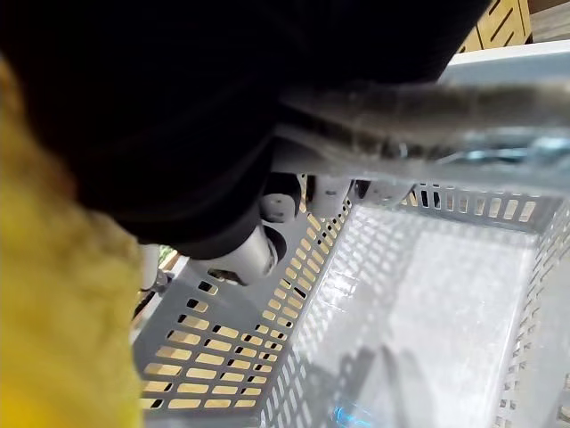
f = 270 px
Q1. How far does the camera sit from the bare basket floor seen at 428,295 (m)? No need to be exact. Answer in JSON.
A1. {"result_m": 0.28}

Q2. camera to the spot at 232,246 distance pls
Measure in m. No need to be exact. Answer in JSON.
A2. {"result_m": 0.08}

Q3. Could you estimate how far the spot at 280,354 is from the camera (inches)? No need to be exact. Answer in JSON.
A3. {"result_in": 12}

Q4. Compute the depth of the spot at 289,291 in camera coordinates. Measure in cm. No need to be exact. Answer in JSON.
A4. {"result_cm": 31}

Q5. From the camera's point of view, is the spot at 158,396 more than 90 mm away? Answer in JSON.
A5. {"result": true}

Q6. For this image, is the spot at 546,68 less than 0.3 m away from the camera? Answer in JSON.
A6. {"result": true}

